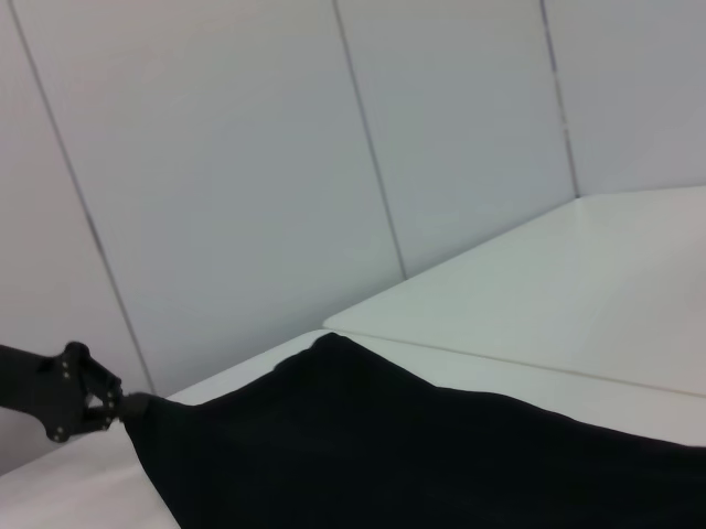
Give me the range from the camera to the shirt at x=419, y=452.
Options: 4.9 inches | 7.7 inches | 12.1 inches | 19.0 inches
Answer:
19.0 inches
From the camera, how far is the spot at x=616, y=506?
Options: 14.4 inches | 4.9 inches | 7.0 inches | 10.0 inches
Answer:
14.4 inches
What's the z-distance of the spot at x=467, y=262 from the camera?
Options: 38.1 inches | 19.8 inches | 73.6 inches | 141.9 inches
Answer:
38.1 inches
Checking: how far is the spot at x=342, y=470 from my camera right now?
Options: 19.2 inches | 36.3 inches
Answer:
19.2 inches
